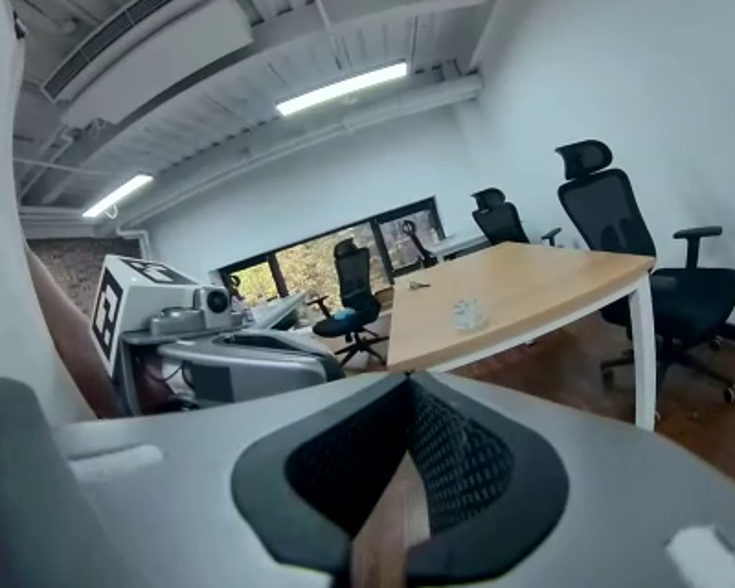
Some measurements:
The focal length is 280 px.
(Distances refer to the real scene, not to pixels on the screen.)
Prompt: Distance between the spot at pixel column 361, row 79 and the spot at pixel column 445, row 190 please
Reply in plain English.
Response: I get 2.01 m.

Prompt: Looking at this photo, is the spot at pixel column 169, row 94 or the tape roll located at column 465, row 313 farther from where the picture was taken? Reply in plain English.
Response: the spot at pixel column 169, row 94

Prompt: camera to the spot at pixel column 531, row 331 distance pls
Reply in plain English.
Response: I'd say 0.63 m.

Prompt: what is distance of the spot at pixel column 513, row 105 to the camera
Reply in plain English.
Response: 2.01 m from the camera.

